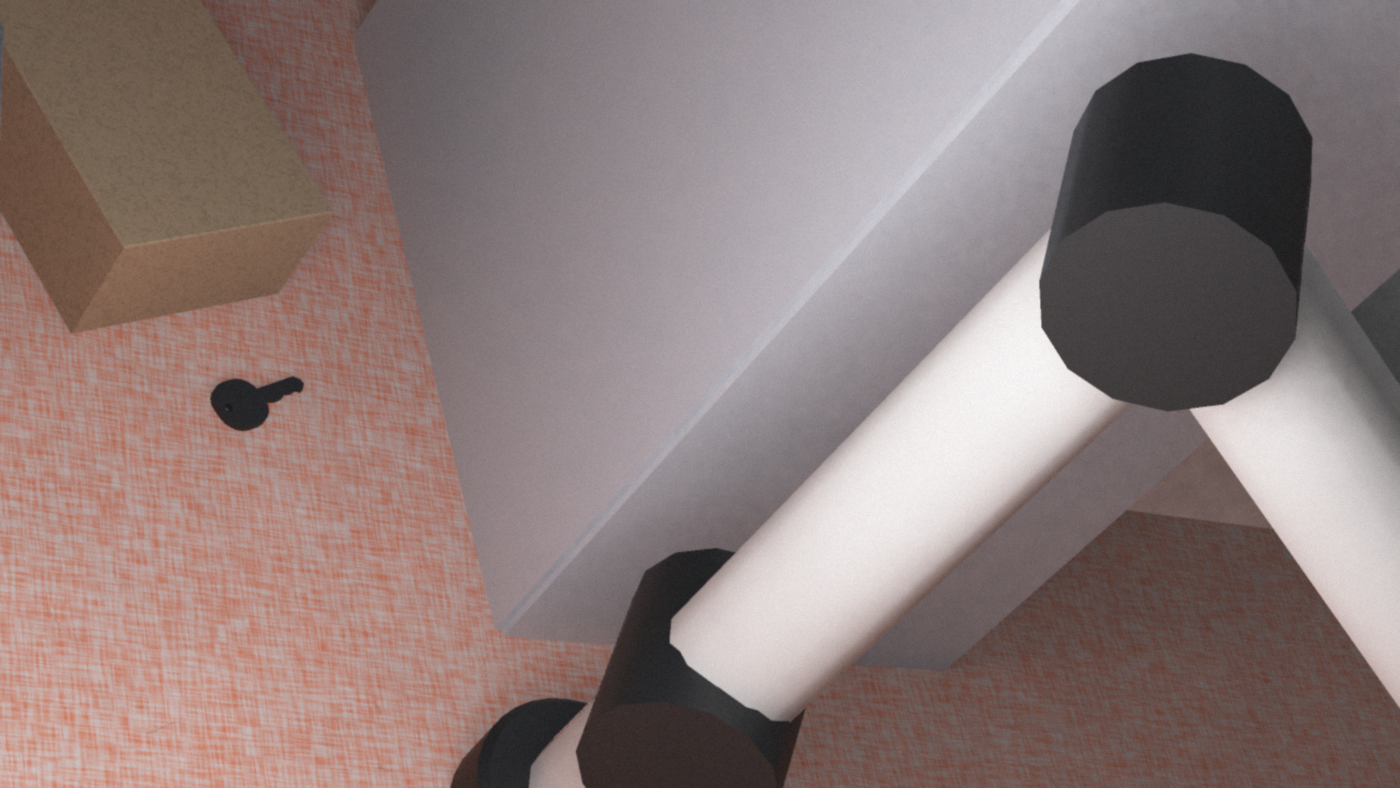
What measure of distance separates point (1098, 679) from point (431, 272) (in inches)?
16.81

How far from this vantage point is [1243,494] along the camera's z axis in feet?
4.27

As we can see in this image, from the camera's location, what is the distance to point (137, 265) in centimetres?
115.1

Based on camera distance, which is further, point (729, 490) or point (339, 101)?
point (339, 101)

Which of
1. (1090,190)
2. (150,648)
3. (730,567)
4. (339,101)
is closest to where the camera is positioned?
(1090,190)

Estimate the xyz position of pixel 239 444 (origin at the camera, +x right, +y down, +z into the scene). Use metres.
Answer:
(-0.209, 0.023, 1.186)

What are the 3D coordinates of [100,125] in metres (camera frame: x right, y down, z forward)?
(-0.268, -0.120, 1.167)

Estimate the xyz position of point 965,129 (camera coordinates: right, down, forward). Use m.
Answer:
(0.099, -0.099, 0.972)

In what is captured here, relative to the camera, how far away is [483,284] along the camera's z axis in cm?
125.0

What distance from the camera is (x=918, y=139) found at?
3.237ft

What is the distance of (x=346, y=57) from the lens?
4.552 ft

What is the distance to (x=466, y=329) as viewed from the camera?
1.26 metres

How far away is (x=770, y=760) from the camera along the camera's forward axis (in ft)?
3.33

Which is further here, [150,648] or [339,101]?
[339,101]

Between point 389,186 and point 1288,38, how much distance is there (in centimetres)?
53.0

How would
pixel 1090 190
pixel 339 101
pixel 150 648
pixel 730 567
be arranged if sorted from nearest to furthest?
pixel 1090 190 < pixel 730 567 < pixel 150 648 < pixel 339 101

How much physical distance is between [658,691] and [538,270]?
0.877 ft

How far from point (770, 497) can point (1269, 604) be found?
49.4 cm

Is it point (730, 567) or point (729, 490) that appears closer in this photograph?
point (730, 567)

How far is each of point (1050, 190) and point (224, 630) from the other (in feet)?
1.31

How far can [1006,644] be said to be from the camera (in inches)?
54.72

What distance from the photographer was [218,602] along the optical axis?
1126mm

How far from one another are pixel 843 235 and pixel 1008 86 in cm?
9.8
